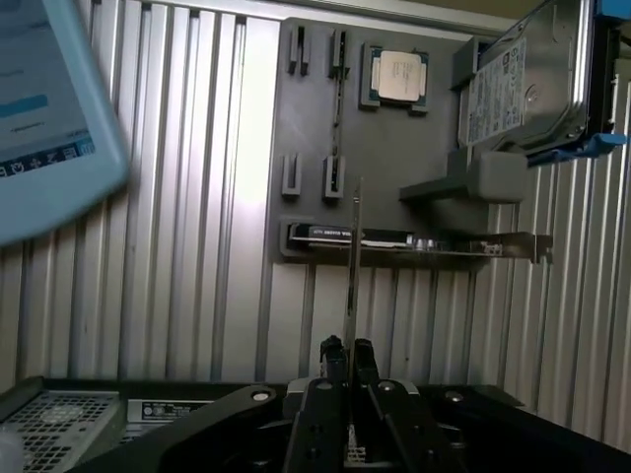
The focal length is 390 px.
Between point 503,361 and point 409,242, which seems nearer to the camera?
point 409,242

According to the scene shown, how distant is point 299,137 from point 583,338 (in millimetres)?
350

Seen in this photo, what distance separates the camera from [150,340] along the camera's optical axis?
0.336 metres

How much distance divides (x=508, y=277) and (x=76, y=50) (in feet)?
1.375

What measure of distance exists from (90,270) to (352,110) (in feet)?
0.875

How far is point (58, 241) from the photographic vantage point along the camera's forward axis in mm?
323

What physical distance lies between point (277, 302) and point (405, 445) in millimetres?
280

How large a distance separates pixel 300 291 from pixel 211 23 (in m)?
0.249

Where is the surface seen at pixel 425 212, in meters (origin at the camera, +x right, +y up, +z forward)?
(0.102, 0.026, 0.359)

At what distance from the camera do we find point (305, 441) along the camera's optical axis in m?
0.080

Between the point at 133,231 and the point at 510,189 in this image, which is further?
the point at 133,231

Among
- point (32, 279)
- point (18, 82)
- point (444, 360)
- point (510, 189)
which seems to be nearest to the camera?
point (510, 189)

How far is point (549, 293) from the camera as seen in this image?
0.388m

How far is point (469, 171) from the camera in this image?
0.234m

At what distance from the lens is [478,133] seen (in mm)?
319

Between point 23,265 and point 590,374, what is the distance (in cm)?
54.4

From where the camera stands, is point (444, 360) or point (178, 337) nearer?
point (178, 337)

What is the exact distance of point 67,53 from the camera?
28.2 centimetres

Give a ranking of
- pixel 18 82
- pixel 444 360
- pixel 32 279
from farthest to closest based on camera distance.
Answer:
1. pixel 444 360
2. pixel 32 279
3. pixel 18 82

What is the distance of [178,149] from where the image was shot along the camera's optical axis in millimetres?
335

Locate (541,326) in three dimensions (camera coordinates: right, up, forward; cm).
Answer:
(22.8, -8.6, 38.7)

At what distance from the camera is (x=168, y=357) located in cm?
33.9

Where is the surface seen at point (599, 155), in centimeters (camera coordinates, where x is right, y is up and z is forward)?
(16.3, 4.9, 21.9)
